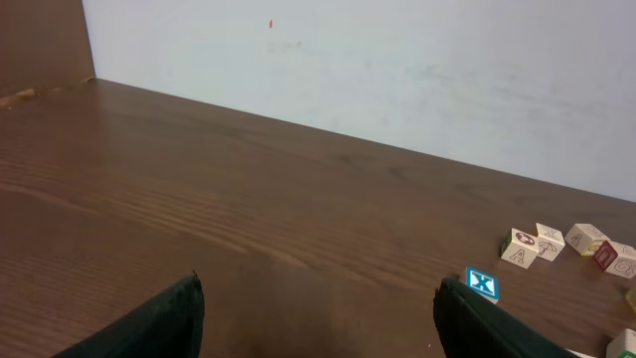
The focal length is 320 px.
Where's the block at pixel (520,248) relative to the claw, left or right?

right

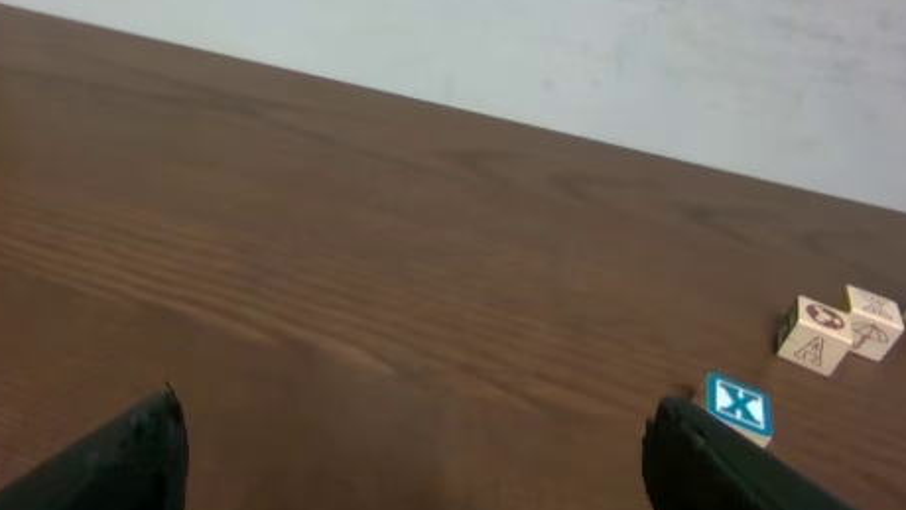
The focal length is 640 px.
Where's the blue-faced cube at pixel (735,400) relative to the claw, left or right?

right

